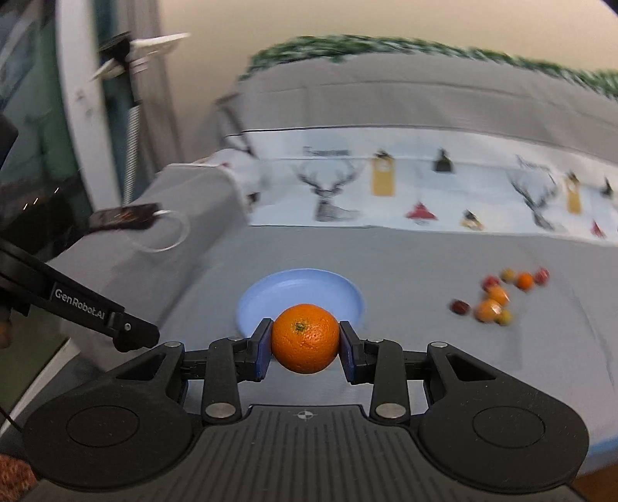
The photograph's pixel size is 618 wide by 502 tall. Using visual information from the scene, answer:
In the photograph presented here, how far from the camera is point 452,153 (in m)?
0.672

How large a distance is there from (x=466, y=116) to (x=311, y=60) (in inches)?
18.46

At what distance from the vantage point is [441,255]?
562 millimetres

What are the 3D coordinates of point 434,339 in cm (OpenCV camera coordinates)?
(19.0, 12.0, 39.0)

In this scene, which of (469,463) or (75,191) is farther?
(75,191)

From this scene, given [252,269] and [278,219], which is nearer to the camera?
[252,269]

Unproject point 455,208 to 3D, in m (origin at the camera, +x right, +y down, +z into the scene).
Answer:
(0.390, -0.132, 0.683)

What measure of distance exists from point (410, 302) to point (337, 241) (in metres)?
0.243

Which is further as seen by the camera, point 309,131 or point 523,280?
point 309,131

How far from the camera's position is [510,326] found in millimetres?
374

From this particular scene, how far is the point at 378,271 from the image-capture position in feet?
1.791

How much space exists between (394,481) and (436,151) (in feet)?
2.618

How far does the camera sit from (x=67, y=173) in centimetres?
106.6

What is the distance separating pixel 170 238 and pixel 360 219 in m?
0.456

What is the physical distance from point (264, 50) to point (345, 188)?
1.928 ft

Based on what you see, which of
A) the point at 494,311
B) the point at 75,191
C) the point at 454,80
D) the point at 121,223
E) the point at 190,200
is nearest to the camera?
the point at 494,311

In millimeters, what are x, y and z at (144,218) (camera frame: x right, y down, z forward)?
(-283, -70, 444)

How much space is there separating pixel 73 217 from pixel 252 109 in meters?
1.426

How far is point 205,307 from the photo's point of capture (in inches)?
19.49

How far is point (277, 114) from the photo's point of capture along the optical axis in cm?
76.4

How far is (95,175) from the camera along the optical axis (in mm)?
958

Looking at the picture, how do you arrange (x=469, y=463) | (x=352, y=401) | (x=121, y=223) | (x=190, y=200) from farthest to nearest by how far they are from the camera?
(x=190, y=200) → (x=121, y=223) → (x=352, y=401) → (x=469, y=463)

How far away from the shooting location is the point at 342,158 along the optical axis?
2.514ft
